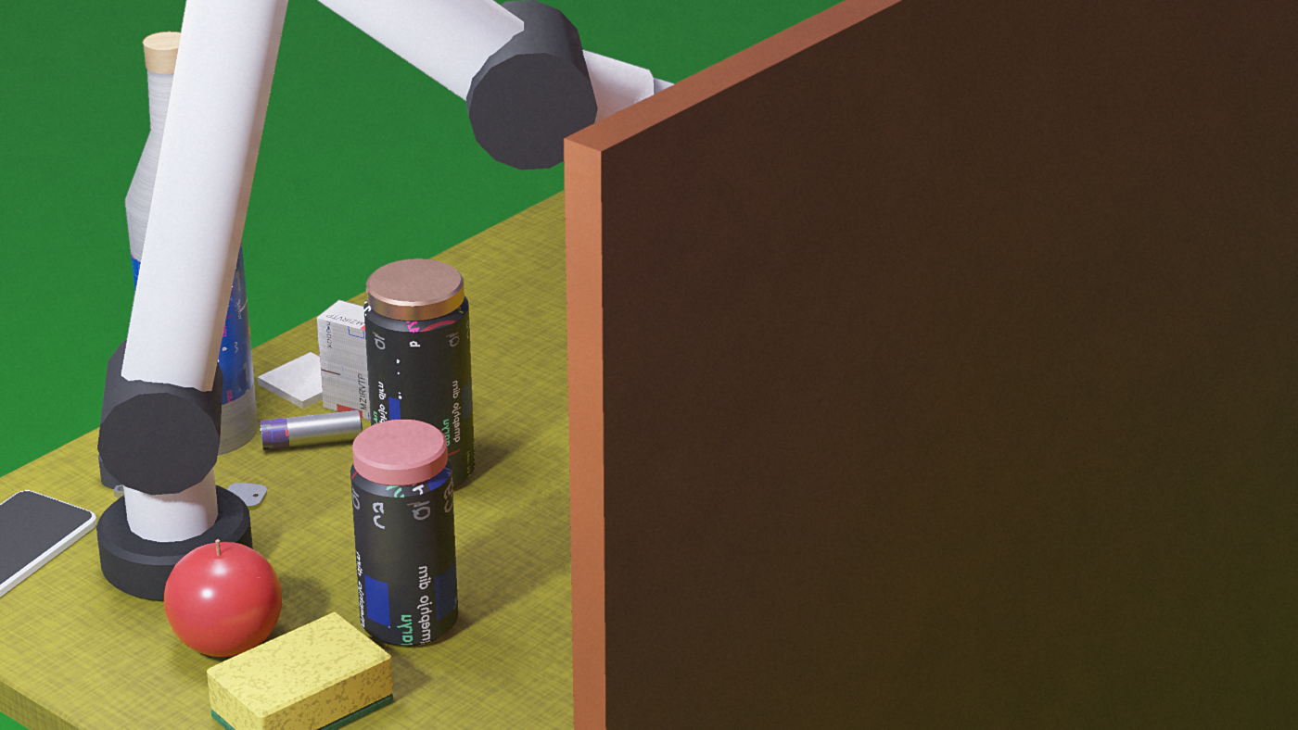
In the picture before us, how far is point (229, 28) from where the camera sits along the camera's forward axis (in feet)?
4.95

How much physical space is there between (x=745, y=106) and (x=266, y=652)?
0.59m

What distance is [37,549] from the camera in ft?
5.63

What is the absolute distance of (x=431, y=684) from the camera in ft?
5.26

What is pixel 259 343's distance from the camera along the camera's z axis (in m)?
3.31

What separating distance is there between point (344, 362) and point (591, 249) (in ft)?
2.61

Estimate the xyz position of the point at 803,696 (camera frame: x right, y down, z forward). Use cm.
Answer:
(8.1, 17.3, 135.6)

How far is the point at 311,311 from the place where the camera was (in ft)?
11.11

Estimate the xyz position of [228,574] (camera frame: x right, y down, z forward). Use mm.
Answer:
(-258, 129, 1595)

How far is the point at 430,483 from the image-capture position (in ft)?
5.19

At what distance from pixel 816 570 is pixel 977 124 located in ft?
0.79

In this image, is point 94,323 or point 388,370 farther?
point 94,323

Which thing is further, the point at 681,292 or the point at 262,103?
the point at 262,103

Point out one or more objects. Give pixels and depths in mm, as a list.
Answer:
- sponge (302, 680): 1547 mm

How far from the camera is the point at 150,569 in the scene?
1.66m

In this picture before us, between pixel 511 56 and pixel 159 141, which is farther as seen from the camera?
pixel 159 141

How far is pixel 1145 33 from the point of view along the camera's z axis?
1417mm

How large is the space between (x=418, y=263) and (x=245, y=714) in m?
0.37
